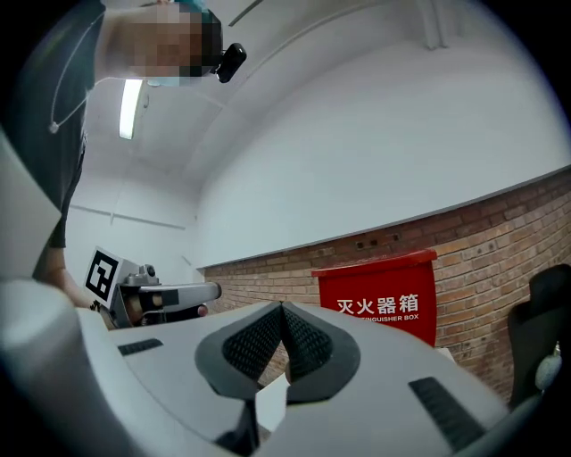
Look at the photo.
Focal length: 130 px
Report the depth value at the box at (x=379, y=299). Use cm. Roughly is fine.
It's about 29 cm away.
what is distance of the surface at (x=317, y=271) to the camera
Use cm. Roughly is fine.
42 cm.
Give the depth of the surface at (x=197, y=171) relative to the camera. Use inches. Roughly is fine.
Maybe 84 in.
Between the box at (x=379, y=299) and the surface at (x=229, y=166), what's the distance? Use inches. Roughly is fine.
~80 in
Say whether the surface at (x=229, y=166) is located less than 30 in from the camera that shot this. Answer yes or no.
No.
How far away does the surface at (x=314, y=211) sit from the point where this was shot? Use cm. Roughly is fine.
About 77 cm.
